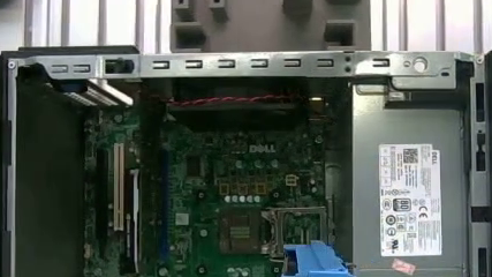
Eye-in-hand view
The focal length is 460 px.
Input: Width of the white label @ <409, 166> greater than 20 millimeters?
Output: Yes
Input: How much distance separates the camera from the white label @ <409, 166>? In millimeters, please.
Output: 319 millimeters
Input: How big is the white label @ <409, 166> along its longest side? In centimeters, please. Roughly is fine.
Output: 8 centimeters
